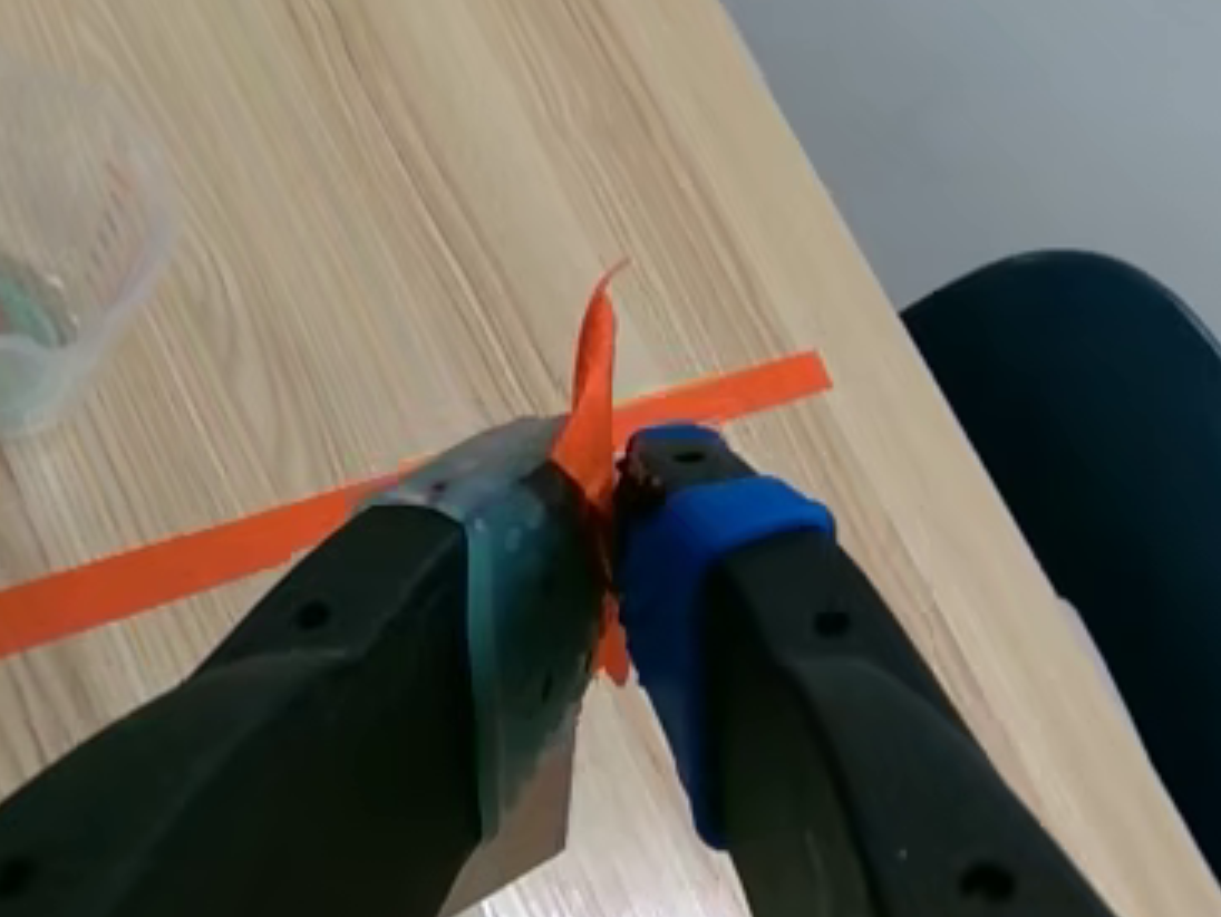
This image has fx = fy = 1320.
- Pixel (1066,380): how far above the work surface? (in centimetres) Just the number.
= 3.3
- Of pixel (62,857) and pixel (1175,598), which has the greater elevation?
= pixel (62,857)
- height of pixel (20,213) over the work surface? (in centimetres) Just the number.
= 0.0
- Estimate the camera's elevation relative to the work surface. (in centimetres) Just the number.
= 42.2
